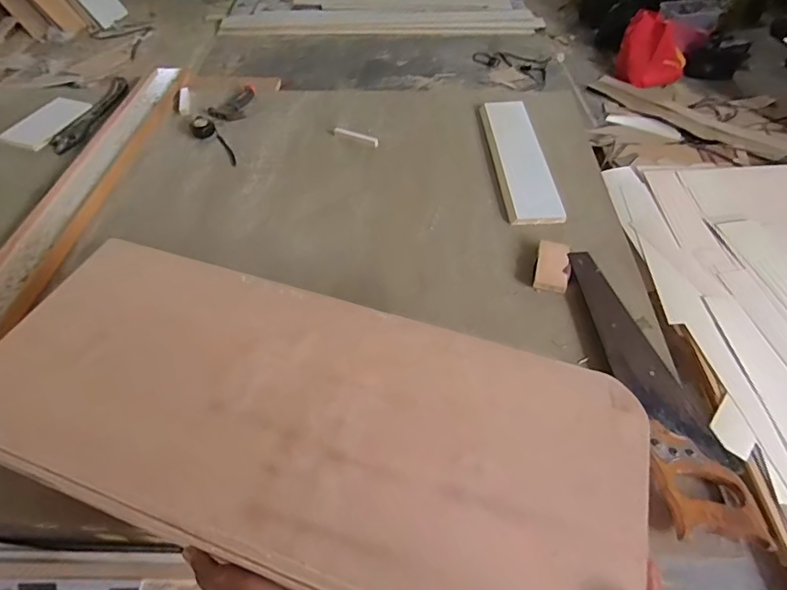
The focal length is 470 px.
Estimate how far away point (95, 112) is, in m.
1.304
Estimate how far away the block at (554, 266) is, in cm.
92.6
